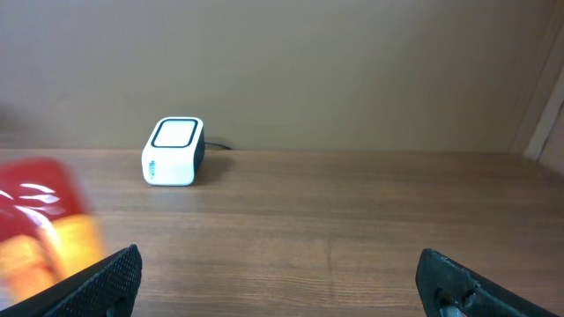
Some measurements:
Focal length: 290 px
Question: How far forward along the tool axis does the small white box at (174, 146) sit relative to the gripper's fingertips? Roughly is fine.
Answer: about 383 millimetres

Question: Which way is the small white box from the fingertips, left or right, and how far? Roughly is fine.
Answer: left: 183 millimetres

